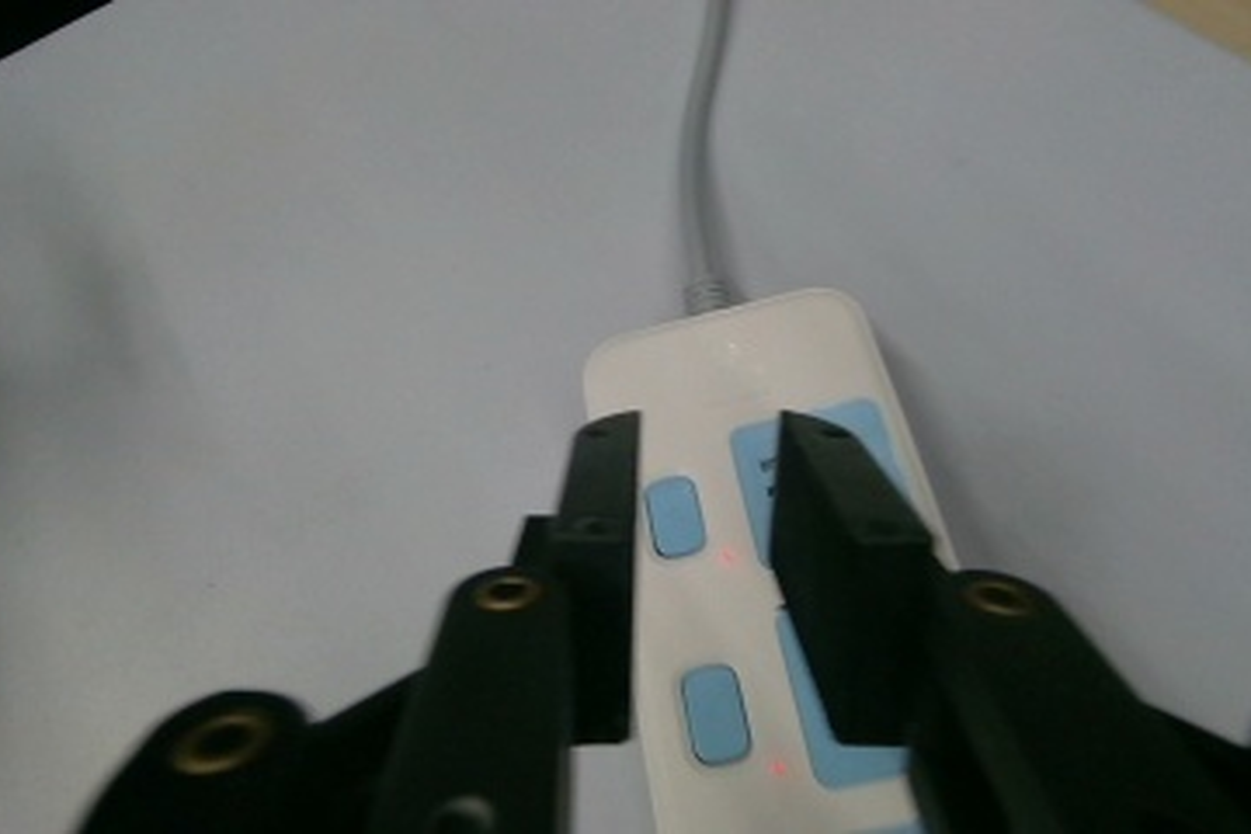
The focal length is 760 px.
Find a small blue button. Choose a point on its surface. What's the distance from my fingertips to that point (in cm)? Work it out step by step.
Where the fingertips would meet: pixel (691, 460), depth ≈ 11.2 cm
Small blue button: pixel (710, 686), depth ≈ 15.0 cm
Ahead = object depth - fingertip depth = 15.0 - 11.2 = 3.8 cm
Right of the fingertips ≈ 0.7 cm
Down from the fingertips ≈ 4.7 cm
Total distance = √(ahead² + right² + down²) = √(3.8² + 0.7² + 4.7²) = 6.1 cm
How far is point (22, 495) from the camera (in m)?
0.24
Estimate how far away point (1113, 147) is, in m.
0.22
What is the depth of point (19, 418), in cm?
25.5
